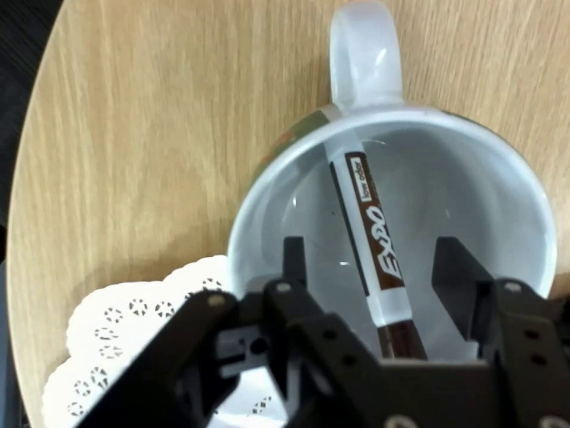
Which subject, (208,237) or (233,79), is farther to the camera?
(208,237)

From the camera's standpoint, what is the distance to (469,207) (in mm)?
201

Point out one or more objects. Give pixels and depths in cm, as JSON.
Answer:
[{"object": "mug", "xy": [470, 189], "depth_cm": 19.7}, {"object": "marker", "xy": [374, 238], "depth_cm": 18.9}]

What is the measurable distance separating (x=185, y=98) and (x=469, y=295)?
16.4cm

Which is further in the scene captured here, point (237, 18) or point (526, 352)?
point (237, 18)

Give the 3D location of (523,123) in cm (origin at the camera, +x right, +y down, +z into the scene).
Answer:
(12.4, -4.7, 22.7)

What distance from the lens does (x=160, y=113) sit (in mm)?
227

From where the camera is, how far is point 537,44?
212 millimetres

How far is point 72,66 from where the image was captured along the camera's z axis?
0.718 ft

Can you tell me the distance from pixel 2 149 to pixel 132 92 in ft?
3.08

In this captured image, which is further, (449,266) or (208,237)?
(208,237)

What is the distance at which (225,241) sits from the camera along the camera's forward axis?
0.26 meters

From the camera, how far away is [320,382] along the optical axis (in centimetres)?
8.6

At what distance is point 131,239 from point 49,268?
0.06 m

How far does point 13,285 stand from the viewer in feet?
0.88

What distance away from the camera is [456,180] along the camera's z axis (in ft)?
0.67

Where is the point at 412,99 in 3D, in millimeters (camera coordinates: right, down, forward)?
(65, -58, 222)

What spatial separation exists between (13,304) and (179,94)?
17.4 cm
